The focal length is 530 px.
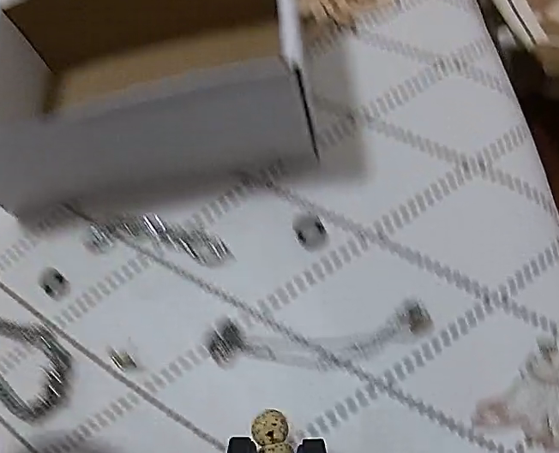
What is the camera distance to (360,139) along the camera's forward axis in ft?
0.86

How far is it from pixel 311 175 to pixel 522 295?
0.11 m

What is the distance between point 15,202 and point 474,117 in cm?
25.0

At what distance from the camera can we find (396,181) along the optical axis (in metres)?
0.25

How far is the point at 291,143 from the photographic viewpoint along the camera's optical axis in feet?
0.81

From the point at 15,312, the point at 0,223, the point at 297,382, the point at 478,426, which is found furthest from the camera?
the point at 0,223

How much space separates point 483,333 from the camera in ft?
0.68

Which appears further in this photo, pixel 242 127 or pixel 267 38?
pixel 267 38

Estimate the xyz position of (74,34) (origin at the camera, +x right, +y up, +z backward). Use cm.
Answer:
(-12.9, 12.7, -30.6)

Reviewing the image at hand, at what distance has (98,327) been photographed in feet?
0.79

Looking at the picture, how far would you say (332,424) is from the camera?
0.20 metres

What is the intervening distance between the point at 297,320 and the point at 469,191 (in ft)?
0.33

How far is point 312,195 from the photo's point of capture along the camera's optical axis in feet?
0.83

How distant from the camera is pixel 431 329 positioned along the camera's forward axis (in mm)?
213

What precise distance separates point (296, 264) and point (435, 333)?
69 mm

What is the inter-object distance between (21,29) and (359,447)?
310mm

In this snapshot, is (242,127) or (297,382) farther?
(242,127)

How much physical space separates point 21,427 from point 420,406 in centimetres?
19.0

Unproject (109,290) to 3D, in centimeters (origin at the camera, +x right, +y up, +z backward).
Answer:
(-8.4, -3.0, -25.0)

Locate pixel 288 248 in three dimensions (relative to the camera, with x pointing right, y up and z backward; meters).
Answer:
(0.004, -0.010, -0.242)

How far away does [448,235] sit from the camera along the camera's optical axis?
0.757ft

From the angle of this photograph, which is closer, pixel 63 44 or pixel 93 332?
pixel 93 332

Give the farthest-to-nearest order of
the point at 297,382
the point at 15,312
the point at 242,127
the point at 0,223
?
the point at 0,223, the point at 15,312, the point at 242,127, the point at 297,382
